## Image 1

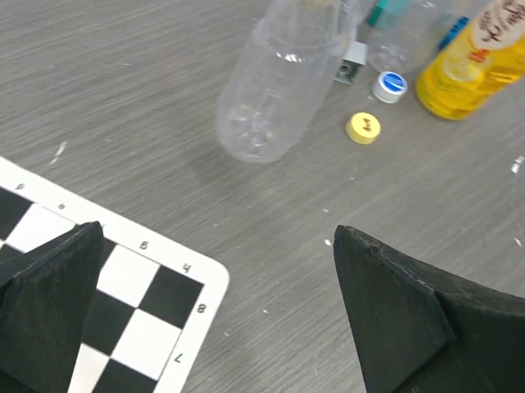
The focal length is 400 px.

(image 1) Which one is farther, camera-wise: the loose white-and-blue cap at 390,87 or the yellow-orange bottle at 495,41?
loose white-and-blue cap
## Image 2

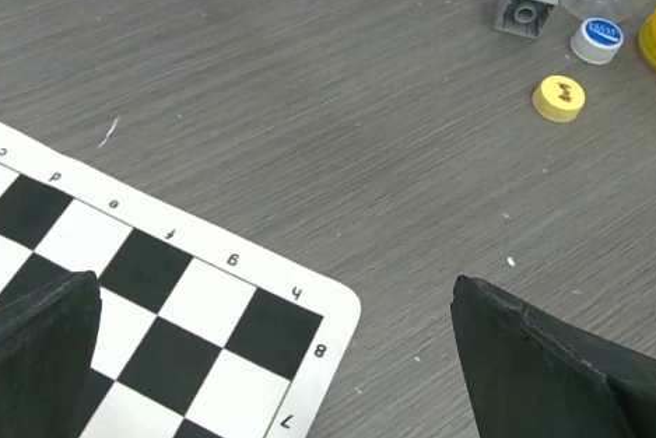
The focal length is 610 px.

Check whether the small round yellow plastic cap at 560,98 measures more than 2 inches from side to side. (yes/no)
No
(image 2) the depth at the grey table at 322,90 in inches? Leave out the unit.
15.1
